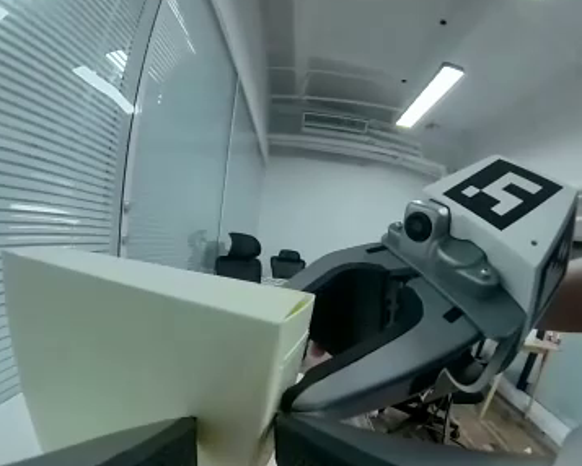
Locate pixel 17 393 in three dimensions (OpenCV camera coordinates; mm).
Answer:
(-524, 289, 218)

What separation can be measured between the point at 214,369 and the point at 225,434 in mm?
30

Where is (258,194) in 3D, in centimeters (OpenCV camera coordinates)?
(-43.4, -53.4, 342.4)

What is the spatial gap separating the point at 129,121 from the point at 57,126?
10.92 inches

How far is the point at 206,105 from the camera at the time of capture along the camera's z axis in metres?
1.25

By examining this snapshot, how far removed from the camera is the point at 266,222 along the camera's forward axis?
3857 mm

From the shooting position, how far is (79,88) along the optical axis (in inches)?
16.92

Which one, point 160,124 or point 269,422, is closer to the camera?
point 269,422

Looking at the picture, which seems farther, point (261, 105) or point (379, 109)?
point (379, 109)

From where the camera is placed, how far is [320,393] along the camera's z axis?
0.296ft

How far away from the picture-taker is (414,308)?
12.5 centimetres

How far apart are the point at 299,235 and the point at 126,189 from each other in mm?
3325

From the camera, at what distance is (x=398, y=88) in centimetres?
311.5

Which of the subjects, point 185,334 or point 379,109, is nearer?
point 185,334

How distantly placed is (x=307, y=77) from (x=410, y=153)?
1908mm

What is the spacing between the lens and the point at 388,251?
16.7cm

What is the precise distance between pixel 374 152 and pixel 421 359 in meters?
4.21

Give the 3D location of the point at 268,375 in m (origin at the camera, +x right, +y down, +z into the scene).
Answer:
(-0.006, 0.049, 0.076)

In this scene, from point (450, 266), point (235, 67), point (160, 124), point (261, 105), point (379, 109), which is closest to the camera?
point (450, 266)

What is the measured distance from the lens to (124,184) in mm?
628

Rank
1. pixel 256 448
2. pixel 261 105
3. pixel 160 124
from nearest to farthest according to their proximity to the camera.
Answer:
1. pixel 256 448
2. pixel 160 124
3. pixel 261 105

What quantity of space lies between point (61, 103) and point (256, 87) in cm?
238.7

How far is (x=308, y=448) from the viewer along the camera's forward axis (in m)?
0.06
